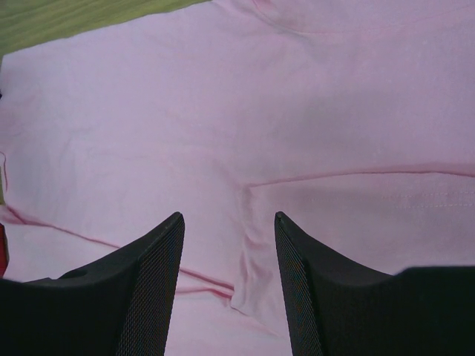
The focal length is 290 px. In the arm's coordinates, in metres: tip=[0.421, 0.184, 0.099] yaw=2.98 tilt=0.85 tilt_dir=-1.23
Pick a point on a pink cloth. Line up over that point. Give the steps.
Pink cloth: at (228, 113)
Where the gripper would land: (283, 190)
Offset right in the image ≈ -0.046 m
Offset up in the image ≈ 0.059 m
Image right, in the arm's axes = (cos(yaw), sin(yaw)) = (cos(2.98), sin(2.98)) = (-0.987, 0.161)
Image up, in the arm's axes = (-sin(yaw), cos(yaw)) = (-0.161, -0.987)
Move = offset right × image right + offset up × image up = -0.046 × (-0.987, 0.161) + 0.059 × (-0.161, -0.987) = (0.036, -0.066) m
Target = tip + move = (0.421, 0.184) + (0.036, -0.066) = (0.457, 0.118) m
Distance to move = √(0.036² + (-0.066)²) = 0.075 m
Lined up before the move (within 0.02 m)? 0.075 ≥ 0.02, so no
